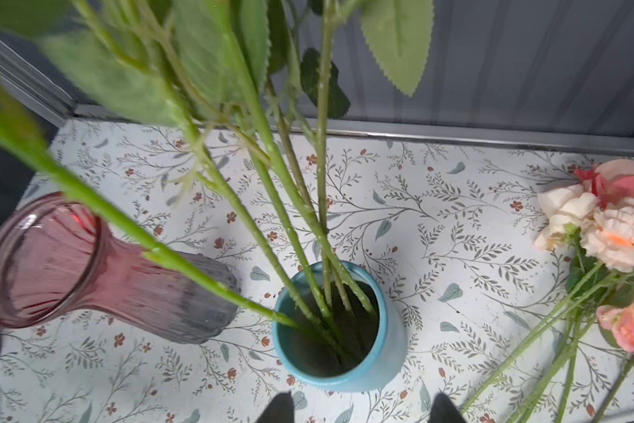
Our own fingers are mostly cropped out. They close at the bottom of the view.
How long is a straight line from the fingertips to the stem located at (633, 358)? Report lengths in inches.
Close to 15.2 in.
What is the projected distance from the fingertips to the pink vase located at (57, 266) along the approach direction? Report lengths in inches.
5.9 in in the pointing direction.
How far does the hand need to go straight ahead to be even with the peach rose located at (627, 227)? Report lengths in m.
The peach rose located at (627, 227) is 0.215 m ahead.
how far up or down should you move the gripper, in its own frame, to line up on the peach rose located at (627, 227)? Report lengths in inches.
For the arm to point straight at the peach rose located at (627, 227), its up/down shift in the end effector's frame is 1.7 in down.
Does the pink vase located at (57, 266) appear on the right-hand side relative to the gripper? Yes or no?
no
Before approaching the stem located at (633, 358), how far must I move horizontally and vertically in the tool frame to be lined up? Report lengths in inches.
The in-plane displacement from the gripper axis to the stem located at (633, 358) amounts to 11.3 in right and 7.0 in down.
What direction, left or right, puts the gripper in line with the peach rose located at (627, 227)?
Hmm, right.
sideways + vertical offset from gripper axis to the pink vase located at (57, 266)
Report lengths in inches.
In the end effector's frame, pointing the fingers straight at the pink vase located at (57, 266) calls for a shift of 9.8 in left and 1.9 in down.
